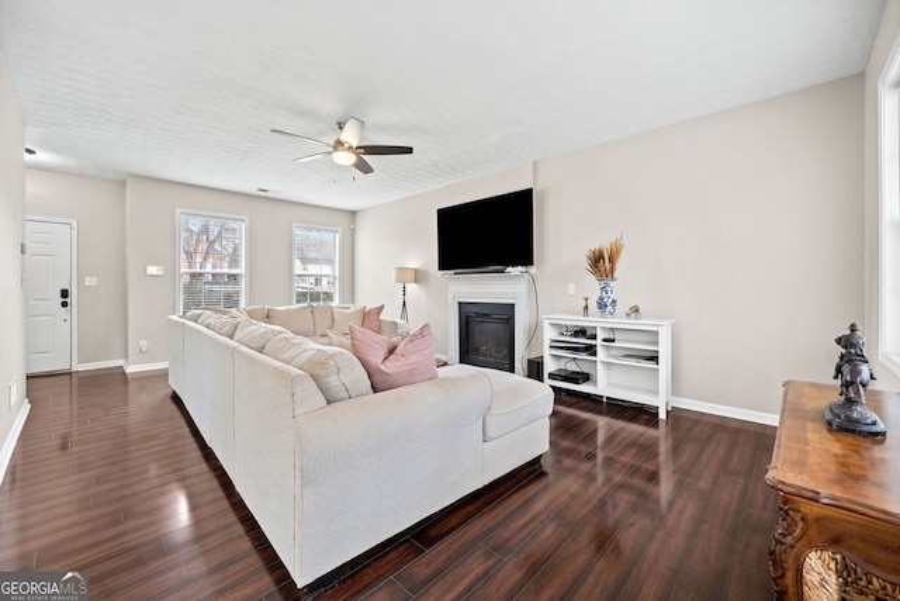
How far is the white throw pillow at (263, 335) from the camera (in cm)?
219.3
